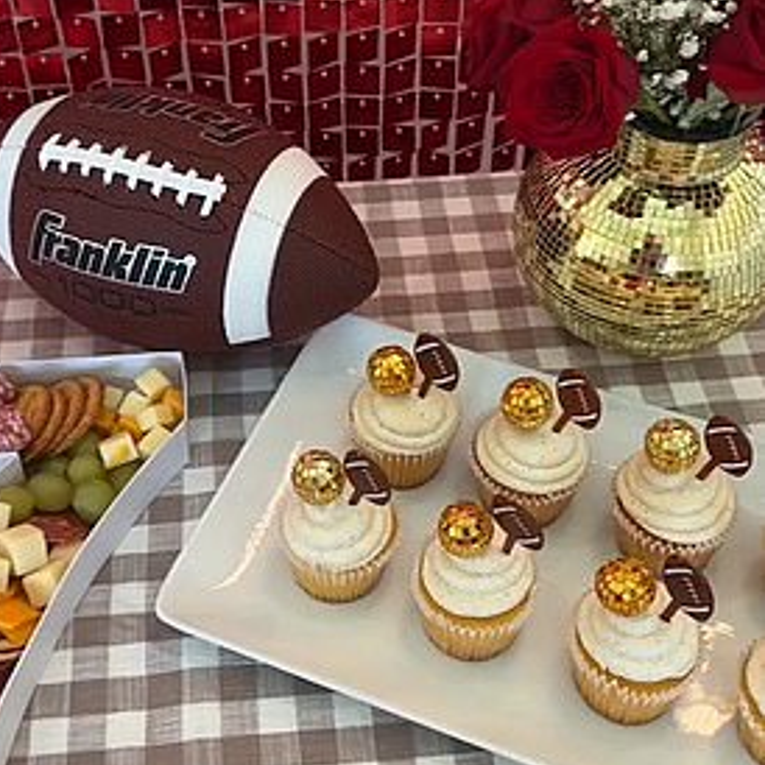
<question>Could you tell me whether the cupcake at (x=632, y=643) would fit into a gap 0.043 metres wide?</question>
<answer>No</answer>
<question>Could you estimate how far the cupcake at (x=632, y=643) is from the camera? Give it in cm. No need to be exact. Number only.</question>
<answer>121</answer>
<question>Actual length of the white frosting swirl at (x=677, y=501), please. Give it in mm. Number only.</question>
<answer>67</answer>
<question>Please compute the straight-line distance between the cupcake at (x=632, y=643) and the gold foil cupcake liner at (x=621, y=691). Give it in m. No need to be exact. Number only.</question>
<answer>0.03</answer>
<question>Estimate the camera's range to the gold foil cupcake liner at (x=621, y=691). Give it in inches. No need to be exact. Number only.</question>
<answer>48</answer>
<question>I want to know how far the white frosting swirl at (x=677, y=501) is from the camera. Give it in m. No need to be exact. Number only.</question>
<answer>1.28</answer>
